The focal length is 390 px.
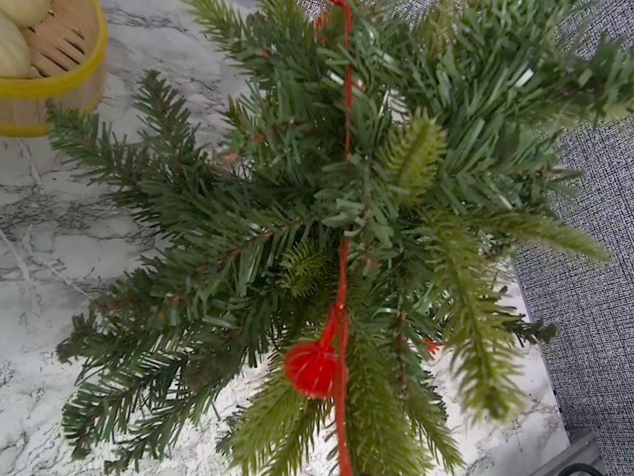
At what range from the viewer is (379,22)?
0.17 m

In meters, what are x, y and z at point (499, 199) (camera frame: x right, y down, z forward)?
(0.072, -0.013, 0.150)

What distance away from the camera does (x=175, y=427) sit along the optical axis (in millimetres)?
169

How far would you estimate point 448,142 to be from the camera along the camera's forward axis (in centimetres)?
15.2

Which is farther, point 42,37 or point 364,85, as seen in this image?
point 42,37

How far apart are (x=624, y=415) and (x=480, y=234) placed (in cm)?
69.7

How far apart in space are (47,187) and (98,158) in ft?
0.78

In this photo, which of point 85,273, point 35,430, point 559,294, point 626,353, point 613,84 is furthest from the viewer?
point 559,294

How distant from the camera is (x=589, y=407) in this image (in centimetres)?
65.2

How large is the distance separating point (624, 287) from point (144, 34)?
0.77 m

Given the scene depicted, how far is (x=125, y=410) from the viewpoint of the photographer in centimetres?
16.6

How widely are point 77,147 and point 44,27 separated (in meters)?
0.29

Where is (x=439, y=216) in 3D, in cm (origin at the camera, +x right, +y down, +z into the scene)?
(4.9, -0.7, 15.3)

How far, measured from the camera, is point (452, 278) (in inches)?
5.19

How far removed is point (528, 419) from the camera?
586 millimetres

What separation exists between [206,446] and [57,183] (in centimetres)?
26.5

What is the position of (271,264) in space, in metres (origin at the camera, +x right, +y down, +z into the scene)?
(-0.018, 0.011, 0.164)

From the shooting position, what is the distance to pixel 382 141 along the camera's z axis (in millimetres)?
152

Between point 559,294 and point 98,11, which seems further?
point 559,294

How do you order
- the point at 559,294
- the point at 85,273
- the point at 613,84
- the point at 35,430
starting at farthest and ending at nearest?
the point at 559,294, the point at 85,273, the point at 35,430, the point at 613,84

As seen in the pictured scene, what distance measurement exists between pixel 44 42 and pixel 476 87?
0.41m

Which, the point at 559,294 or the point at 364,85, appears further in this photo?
the point at 559,294

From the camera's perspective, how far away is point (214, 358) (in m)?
0.16
